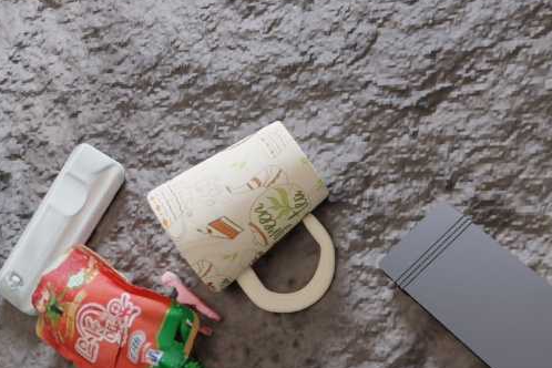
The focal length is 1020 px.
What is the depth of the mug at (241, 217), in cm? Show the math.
Opposite edges: (213, 155), (305, 308)
Physical size ≈ 11.7 cm
Apparent size = √((305 - 213)² + (308 - 155)²) = 179 px
Depth = focal length × physical size / apparent size = 1020 × 11.7 / 179 = 66.7 cm
